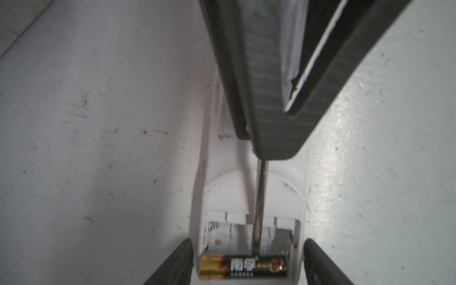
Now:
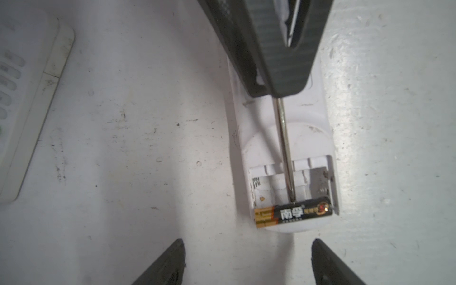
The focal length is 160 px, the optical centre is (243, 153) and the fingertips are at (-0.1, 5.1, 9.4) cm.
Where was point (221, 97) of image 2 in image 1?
[201, 118]
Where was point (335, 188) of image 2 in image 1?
[297, 255]
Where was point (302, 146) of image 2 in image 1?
[271, 202]
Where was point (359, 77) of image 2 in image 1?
[348, 143]
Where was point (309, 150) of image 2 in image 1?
[277, 208]
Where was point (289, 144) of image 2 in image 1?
[265, 193]
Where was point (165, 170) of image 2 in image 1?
[114, 179]
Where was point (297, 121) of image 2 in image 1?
[272, 172]
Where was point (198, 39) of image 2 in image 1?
[193, 49]
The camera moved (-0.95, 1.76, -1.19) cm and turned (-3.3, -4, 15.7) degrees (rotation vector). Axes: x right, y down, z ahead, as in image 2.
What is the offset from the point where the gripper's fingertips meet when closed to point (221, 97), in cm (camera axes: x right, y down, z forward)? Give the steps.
In image 1: (201, 118)
Lens distortion: small
Without the rotation = (201, 118) rotated by (3.3, 4, -15.7) degrees = (203, 120)
Disparity in y = 120 - 97 = 23 px
Pixels from centre = 120 - 153 = -33 px
Depth = (focal length × move down - pixels from centre × move ahead) / disparity = (160 × 1.76 - (-33) × (-1.19)) / 23 = (281.6 - 39.27) / 23 = 242.33 / 23 = 10.5 cm
Right of the camera ≈ -1.4 cm
Down from the camera ≈ -3.5 cm
From the fingertips = (right, down, depth) - fingertips = (-1.4, -3.5, 10.5) - (-0.1, 5.1, 9.4) = (-1.3, -8.6, 1.1) cm
Between the fingers? no
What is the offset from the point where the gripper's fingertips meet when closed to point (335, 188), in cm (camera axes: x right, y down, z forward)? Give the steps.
In image 1: (297, 255)
Lens distortion: small
Without the rotation = (297, 255) rotated by (3.3, 4, -15.7) degrees = (332, 226)
Disparity in y = 226 - 188 = 38 px
Pixels from centre = 226 - 153 = 73 px
Depth = (focal length × move down - pixels from centre × move ahead) / disparity = (160 × 1.76 - 73 × (-1.19)) / 38 = (281.6 - (-86.87)) / 38 = 368.47 / 38 = 9.7 cm
Right of the camera ≈ 5.5 cm
Down from the camera ≈ 1.9 cm
From the fingertips = (right, down, depth) - fingertips = (5.5, 1.9, 9.7) - (-0.1, 5.1, 9.4) = (5.6, -3.2, 0.3) cm
Between the fingers? no
